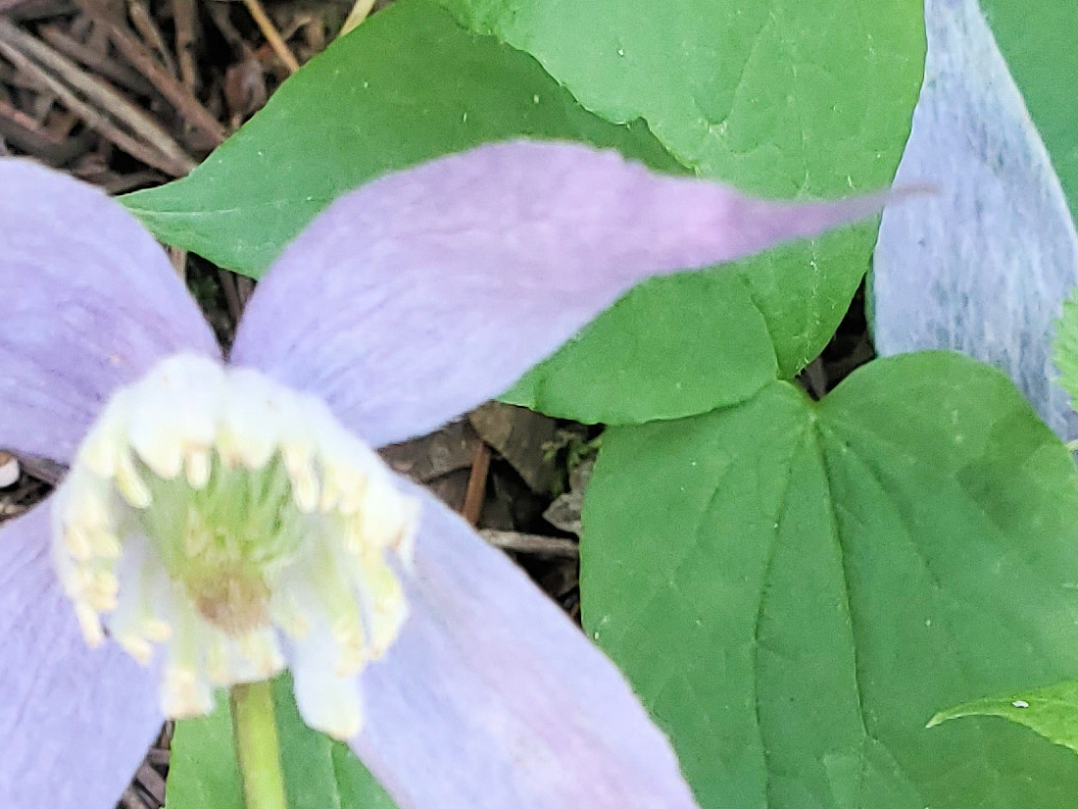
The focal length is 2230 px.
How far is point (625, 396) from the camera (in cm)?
14.5
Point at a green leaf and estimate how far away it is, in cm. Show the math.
Pixel: (449, 114)
Opposite edges: (269, 104), (771, 369)
Apparent size = √((771 − 269)² + (369 − 104)²) = 568 px
Physical size ≈ 3.6 cm
Distance from the camera = focal length × physical size ÷ apparent size = 2230 × 3.6 ÷ 568 = 14.1 cm
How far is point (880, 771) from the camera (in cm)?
14.8
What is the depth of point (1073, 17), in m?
0.158
